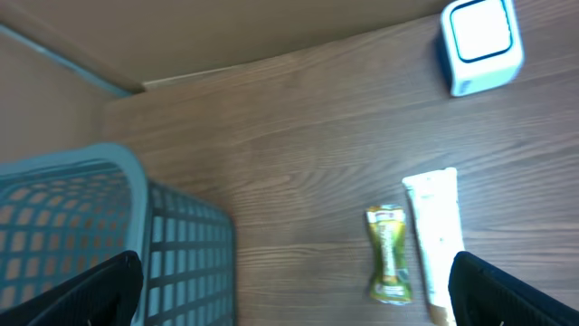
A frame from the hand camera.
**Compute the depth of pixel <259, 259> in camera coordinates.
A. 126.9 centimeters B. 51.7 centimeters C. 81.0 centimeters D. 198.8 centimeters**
B. 51.7 centimeters

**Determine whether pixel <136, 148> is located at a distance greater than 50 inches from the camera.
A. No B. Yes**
A. No

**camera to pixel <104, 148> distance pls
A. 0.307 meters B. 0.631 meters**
A. 0.307 meters

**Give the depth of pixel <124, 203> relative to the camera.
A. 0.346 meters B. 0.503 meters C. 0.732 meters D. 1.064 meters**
B. 0.503 meters

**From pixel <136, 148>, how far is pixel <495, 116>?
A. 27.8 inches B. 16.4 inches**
A. 27.8 inches

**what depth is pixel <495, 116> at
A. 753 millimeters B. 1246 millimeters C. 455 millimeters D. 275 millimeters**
C. 455 millimeters

